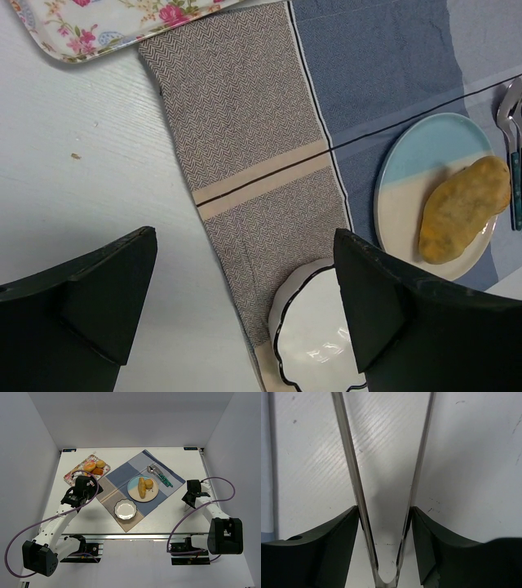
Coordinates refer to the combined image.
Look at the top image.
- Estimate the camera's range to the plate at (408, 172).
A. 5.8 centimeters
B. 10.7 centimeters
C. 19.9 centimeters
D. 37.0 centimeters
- D
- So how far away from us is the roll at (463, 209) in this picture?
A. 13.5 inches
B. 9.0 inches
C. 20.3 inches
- A
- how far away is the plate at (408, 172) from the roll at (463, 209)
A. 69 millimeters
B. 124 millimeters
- A
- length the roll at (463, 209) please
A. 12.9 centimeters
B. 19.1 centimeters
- A
